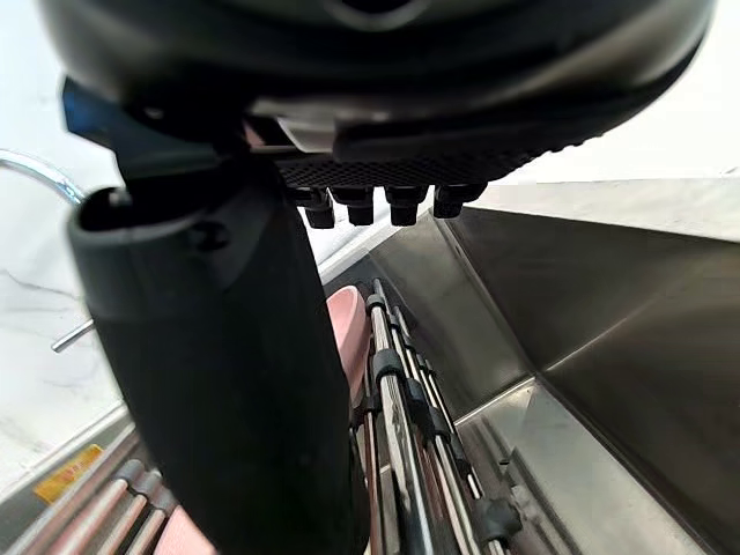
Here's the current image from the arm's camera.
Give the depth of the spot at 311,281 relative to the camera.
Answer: Its depth is about 0.06 metres.
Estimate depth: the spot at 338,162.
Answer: Roughly 0.07 metres from the viewpoint.
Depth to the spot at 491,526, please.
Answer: Estimated at 0.09 metres.
